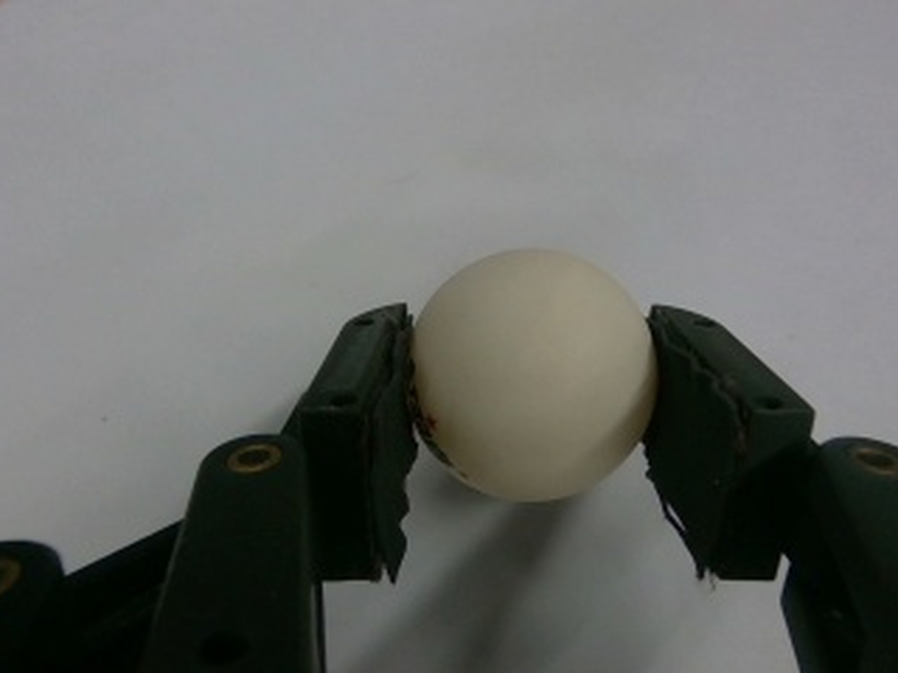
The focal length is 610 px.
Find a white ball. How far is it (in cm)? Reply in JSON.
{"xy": [534, 363], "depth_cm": 8.3}
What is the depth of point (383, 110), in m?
0.171
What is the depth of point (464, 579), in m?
0.112
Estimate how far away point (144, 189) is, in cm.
15.5
